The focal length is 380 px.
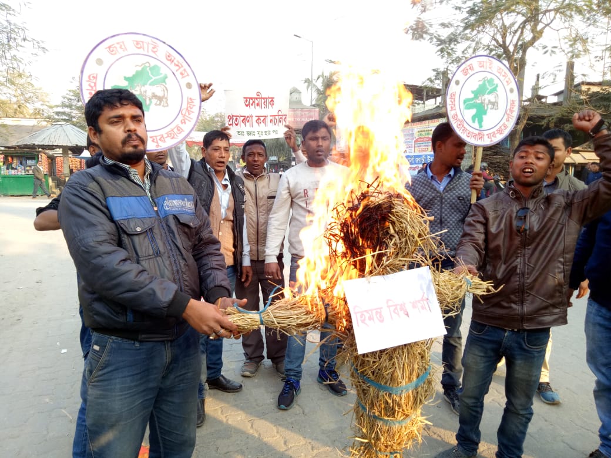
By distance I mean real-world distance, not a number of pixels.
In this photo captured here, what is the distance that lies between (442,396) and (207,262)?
9.30 ft

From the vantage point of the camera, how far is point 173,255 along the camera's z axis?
6.69 feet

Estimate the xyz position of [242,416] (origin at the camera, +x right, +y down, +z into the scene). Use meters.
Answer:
(-0.58, 1.72, 3.51)

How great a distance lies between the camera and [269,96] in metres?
4.95

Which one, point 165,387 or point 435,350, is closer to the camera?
point 165,387

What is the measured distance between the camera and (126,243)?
1891mm

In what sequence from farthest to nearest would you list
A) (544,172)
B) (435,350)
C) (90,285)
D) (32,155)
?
(32,155)
(435,350)
(544,172)
(90,285)

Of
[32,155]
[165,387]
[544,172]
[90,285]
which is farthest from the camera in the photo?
[32,155]

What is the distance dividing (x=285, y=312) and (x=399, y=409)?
2.59ft

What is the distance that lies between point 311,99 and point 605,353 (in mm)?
25643

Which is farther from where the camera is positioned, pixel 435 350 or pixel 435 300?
pixel 435 350

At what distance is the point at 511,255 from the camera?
2.63 m

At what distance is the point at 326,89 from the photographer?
10.2ft

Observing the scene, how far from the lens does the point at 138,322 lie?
188cm

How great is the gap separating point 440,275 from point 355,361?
0.64 metres

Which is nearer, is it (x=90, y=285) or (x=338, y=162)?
(x=90, y=285)

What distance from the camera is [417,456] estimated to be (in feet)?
9.80

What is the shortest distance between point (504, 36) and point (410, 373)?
642 inches

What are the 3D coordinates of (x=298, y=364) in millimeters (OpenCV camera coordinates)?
(-73, 1344, 3807)

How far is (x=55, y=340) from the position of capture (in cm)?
500

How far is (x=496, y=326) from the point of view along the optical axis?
2.65 meters

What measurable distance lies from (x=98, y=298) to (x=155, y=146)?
149 centimetres

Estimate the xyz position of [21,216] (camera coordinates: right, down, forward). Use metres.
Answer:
(-11.15, -0.47, 15.05)
